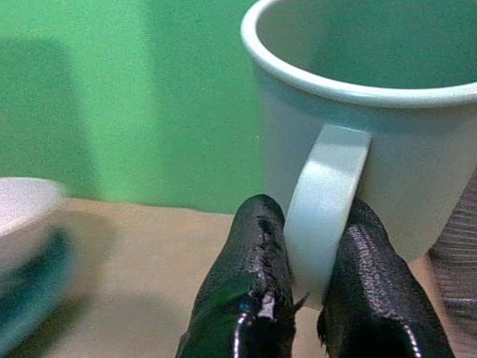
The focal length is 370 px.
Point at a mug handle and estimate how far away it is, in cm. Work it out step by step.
Location: (326, 187)
Edges: (295, 290), (344, 127)
Apparent size = sqrt((344 - 295)^2 + (290 - 127)^2) = 170 px
True size ≈ 3.6 cm
Distance = focal length * true size / apparent size = 370 * 3.6 / 170 = 7.8 cm
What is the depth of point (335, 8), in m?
0.137
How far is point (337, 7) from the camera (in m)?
0.137
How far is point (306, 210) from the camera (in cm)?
7.2
